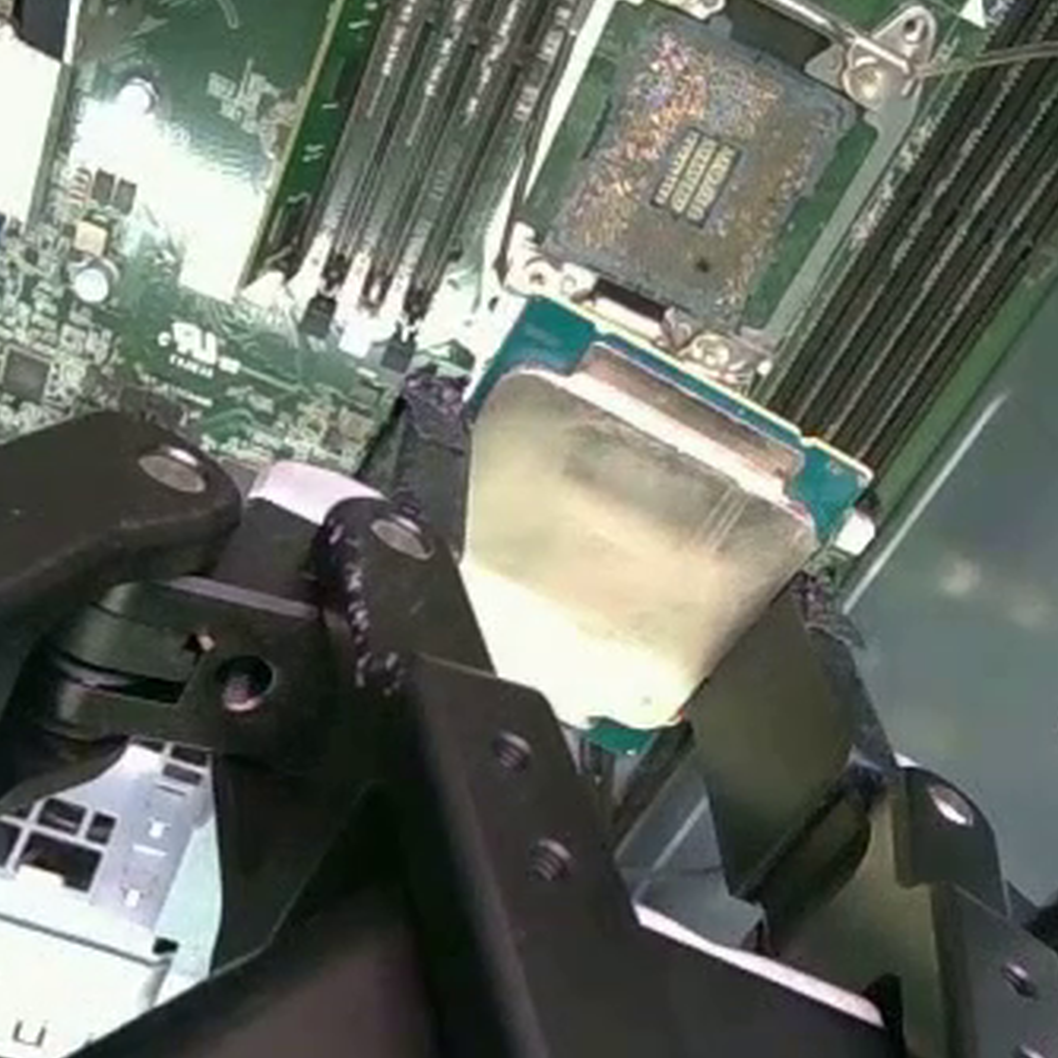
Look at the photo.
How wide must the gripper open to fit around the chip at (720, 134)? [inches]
1.9 inches.
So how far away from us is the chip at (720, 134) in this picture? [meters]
0.278 meters.
